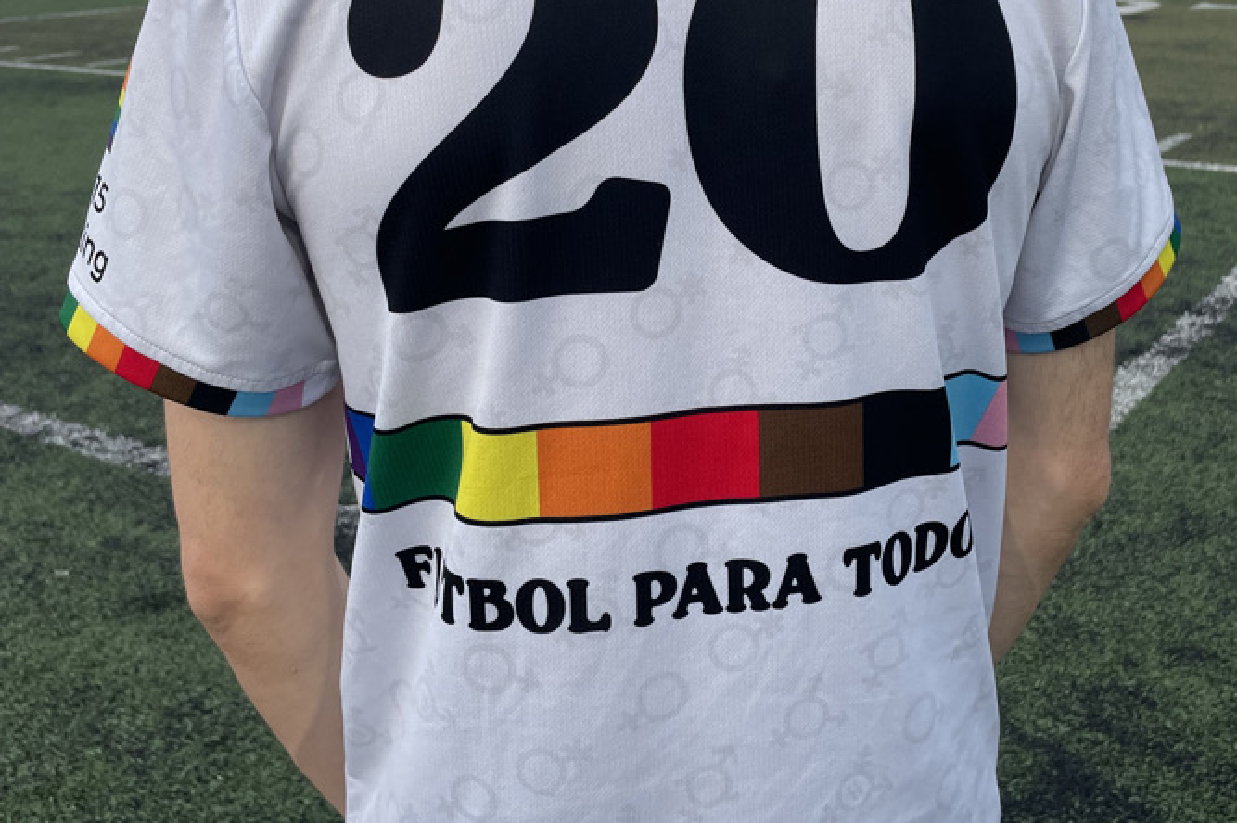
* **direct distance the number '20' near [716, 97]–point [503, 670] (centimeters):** 30.3
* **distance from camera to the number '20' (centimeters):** 100.4
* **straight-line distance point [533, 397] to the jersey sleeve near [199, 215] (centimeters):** 19.3
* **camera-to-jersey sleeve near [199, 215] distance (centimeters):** 102.5
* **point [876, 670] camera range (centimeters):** 104.6
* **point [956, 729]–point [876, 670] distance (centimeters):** 7.8
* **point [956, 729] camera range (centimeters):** 109.2
